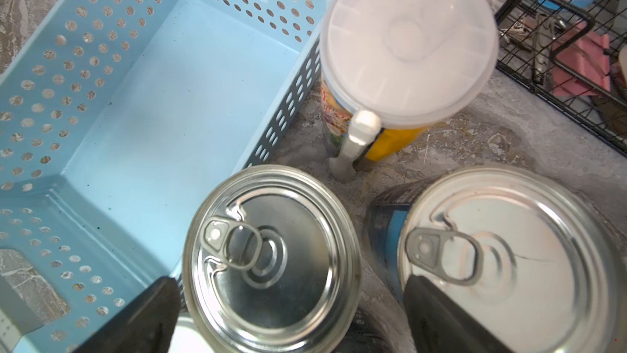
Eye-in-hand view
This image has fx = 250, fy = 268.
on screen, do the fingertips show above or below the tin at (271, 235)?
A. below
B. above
A
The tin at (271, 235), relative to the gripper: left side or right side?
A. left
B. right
A
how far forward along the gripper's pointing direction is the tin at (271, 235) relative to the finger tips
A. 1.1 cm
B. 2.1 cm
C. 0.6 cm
B
